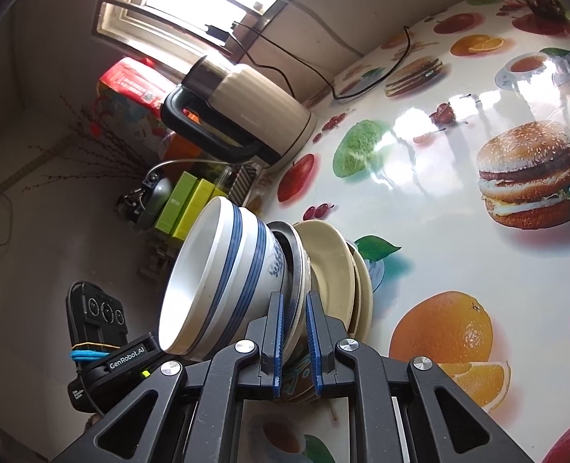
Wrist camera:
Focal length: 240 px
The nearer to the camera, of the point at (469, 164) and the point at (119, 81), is the point at (469, 164).
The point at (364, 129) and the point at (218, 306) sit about 25.6 cm from each other.
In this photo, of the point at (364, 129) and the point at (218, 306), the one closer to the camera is the point at (218, 306).
